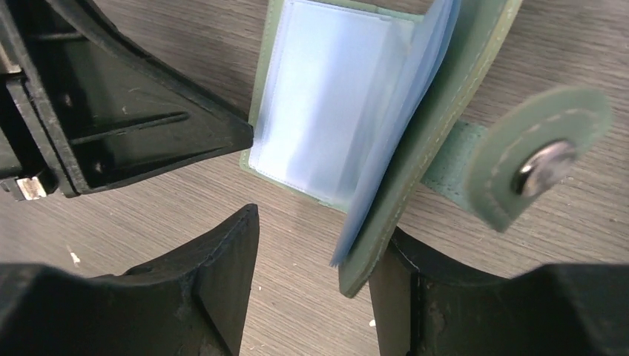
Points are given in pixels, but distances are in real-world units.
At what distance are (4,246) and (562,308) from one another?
1.525 feet

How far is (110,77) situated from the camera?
0.439 feet

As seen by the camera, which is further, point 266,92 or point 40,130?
point 266,92

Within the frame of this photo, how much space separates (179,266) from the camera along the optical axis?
0.079 meters

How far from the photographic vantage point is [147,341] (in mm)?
57

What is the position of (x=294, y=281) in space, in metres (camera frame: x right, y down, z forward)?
(-0.014, 0.068, 0.213)

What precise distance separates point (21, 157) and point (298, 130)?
0.379 ft

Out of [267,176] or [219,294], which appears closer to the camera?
[219,294]

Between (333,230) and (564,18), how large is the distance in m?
0.148

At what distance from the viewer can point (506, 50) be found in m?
0.141

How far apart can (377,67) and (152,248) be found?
0.218 meters

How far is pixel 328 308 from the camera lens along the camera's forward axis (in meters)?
0.209

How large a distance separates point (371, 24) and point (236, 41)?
81mm

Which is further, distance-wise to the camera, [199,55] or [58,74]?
[199,55]

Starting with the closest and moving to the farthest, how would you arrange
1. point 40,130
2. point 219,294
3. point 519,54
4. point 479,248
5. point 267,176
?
point 219,294 < point 40,130 < point 519,54 < point 479,248 < point 267,176

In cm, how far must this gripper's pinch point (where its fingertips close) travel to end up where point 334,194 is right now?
2.9

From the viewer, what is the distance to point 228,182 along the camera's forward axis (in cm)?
21.1

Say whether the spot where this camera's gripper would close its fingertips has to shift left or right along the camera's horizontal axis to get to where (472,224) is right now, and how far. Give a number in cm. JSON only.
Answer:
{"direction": "right", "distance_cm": 8.4}

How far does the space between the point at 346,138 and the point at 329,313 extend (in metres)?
0.119

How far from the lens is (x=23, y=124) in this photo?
0.121 m

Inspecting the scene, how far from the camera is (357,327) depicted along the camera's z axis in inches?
8.06

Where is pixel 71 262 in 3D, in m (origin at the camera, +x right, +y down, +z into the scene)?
(-0.230, 0.078, 0.298)

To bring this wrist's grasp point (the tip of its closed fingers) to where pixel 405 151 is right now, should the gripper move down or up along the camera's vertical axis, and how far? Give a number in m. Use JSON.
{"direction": "up", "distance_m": 0.025}

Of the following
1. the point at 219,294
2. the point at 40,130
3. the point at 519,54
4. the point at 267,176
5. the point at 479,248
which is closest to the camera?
the point at 219,294

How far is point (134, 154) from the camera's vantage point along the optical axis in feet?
0.493

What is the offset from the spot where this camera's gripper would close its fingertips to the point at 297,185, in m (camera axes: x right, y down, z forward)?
(-0.008, -0.013, 0.032)

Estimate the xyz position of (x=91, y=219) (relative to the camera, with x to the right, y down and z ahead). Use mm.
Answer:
(-192, 35, 272)
